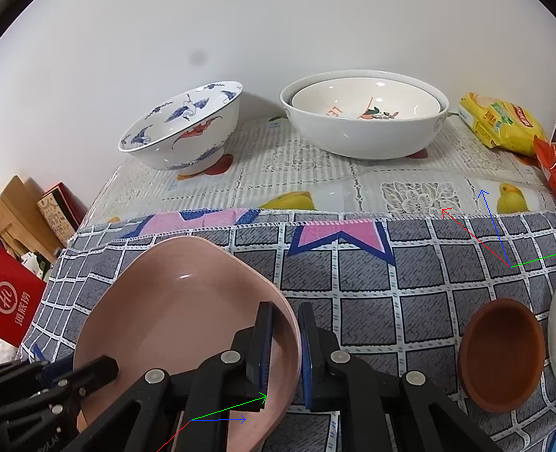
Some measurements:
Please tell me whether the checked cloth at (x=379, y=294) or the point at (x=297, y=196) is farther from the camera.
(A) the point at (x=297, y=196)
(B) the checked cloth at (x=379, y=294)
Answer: A
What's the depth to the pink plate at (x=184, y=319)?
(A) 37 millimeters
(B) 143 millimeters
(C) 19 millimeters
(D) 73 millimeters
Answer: B
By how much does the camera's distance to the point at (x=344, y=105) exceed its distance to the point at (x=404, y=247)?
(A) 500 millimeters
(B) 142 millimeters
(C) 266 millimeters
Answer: B
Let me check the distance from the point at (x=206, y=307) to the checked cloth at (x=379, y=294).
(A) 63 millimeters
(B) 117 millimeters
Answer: B
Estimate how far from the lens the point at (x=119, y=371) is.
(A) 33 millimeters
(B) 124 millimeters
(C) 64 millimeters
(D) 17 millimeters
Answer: B
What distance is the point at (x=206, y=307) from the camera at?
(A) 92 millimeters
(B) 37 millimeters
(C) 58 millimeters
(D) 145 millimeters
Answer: D
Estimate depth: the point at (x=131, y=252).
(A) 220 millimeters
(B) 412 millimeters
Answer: A
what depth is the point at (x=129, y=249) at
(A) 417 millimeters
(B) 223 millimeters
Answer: B
